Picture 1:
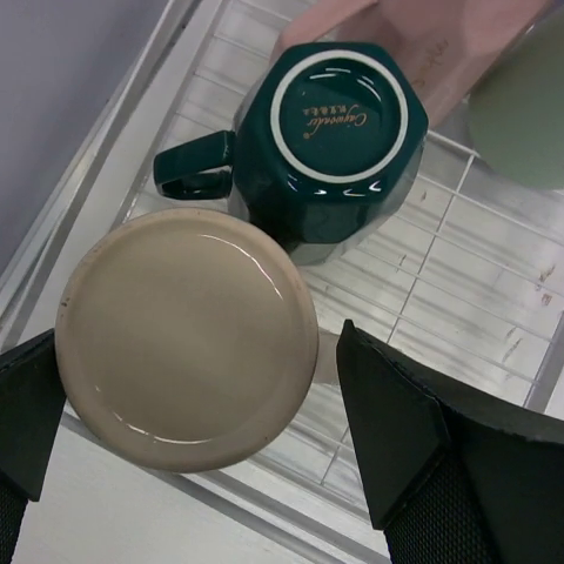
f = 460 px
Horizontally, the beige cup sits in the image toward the left.
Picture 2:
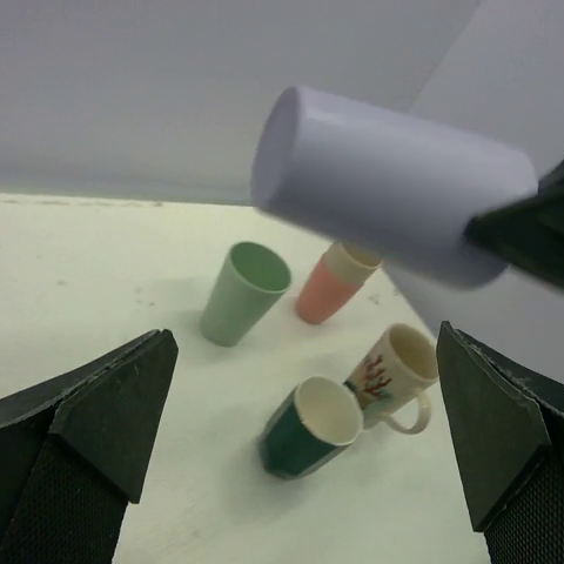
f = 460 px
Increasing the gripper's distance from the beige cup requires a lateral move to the left.
